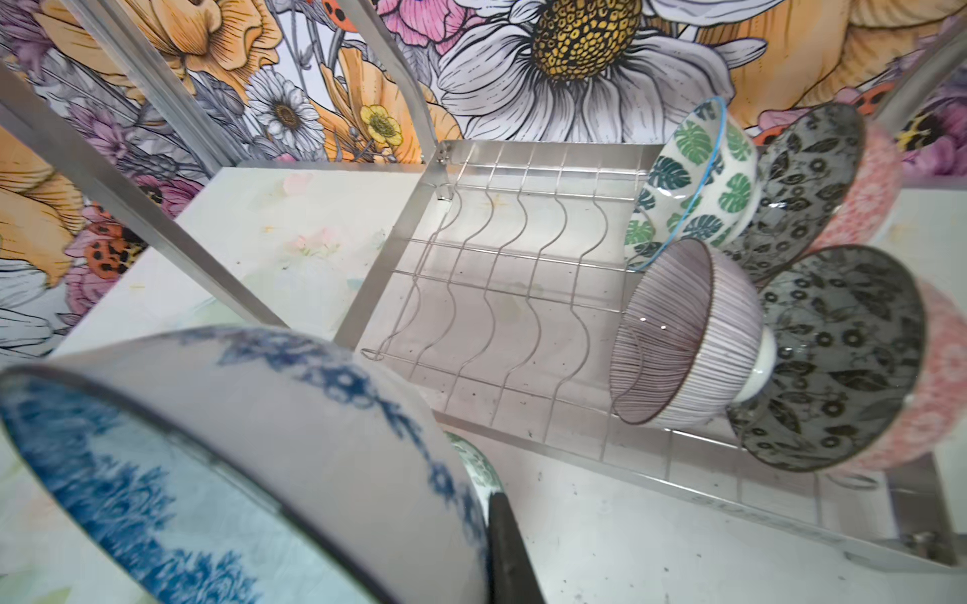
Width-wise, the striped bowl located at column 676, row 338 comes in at 4 inches.
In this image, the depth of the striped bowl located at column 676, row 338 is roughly 10 inches.
